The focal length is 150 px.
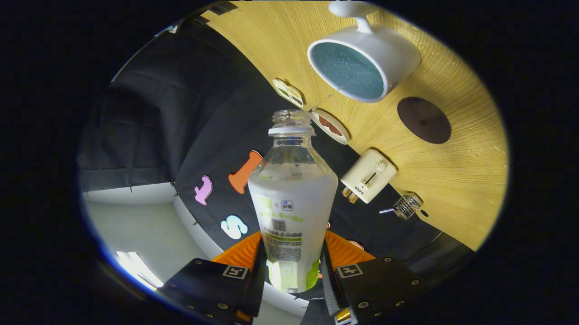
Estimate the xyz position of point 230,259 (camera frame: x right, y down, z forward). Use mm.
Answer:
(-45, 75, 80)

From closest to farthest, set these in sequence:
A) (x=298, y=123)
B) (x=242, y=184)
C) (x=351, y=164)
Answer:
(x=298, y=123), (x=351, y=164), (x=242, y=184)

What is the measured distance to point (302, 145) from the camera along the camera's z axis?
0.310ft

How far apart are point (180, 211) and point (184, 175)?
1.18 m

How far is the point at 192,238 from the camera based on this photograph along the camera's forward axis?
1.67 metres

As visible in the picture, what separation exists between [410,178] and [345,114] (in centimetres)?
29.3

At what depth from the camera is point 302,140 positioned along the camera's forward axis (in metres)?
0.09

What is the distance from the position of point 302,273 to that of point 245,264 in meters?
0.06

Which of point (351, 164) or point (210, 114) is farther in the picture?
point (210, 114)

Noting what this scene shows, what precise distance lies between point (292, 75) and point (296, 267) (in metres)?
0.48

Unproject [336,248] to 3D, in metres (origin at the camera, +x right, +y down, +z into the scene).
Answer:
(0.034, 0.073, 0.099)

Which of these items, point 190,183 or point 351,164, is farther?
point 190,183

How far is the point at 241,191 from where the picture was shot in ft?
2.88

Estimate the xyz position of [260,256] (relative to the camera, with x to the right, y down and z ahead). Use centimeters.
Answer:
(-2.5, 7.6, 9.0)

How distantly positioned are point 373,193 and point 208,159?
1050 millimetres

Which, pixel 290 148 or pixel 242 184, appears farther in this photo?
pixel 242 184

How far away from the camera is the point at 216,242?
1026mm

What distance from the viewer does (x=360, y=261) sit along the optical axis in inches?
2.99

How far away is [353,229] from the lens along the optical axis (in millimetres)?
701

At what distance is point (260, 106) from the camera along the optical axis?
0.83m

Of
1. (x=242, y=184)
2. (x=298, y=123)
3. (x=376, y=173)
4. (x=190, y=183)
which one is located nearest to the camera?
(x=298, y=123)

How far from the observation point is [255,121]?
83.8cm

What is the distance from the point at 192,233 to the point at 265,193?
7.978 ft
